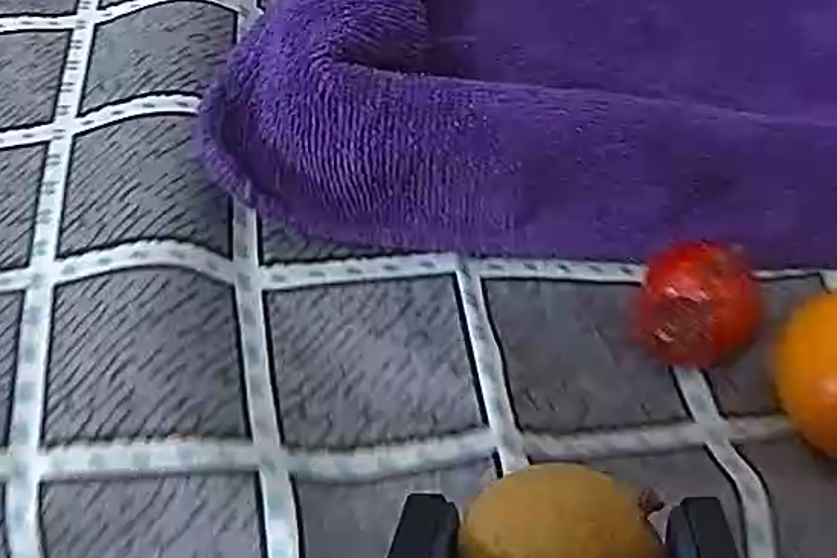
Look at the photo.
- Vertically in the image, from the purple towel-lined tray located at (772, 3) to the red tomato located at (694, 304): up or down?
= down
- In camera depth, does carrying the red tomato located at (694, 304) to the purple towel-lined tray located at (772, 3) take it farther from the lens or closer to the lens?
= farther
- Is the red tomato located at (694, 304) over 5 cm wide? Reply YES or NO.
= NO
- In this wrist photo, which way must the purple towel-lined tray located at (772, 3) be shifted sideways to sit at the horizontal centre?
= left
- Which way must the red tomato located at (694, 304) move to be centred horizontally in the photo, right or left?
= left
